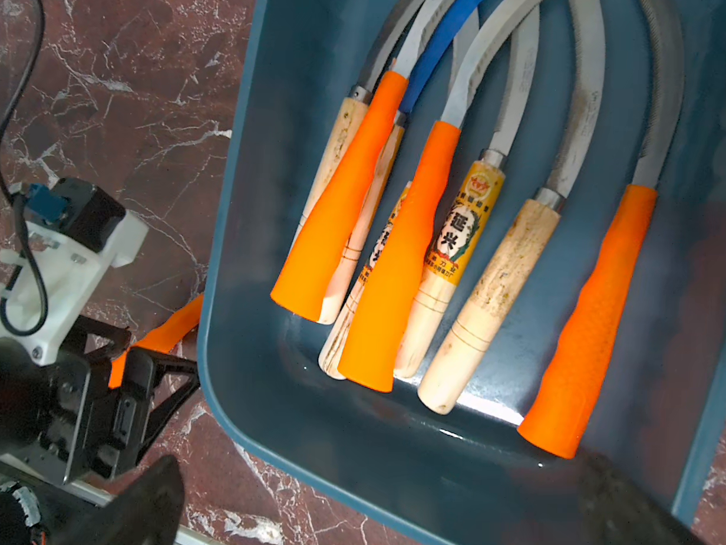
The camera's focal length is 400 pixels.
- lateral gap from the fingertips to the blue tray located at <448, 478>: Right: 3.9 centimetres.
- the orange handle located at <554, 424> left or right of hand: Right.
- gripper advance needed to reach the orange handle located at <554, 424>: 9.4 centimetres.
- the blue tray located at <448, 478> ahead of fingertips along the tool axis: 8.6 centimetres.
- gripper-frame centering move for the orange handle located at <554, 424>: Right: 9.7 centimetres, then down: 9.1 centimetres.
